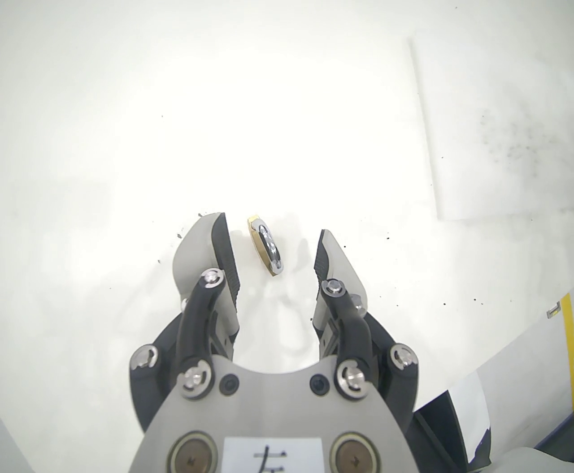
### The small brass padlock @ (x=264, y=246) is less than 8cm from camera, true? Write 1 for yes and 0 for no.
0

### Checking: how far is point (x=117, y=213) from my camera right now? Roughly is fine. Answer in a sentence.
The camera is 17cm from point (x=117, y=213).

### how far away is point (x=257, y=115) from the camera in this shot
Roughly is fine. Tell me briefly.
Roughly 18cm from the viewpoint.

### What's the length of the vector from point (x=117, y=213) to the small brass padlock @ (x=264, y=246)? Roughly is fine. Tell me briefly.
About 12cm apart.

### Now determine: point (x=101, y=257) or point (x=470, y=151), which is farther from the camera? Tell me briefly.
Looks like point (x=470, y=151).

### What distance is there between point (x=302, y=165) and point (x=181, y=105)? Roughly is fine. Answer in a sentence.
The distance is about 11cm.

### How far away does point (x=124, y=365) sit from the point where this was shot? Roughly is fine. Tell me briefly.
Looks like 17cm.

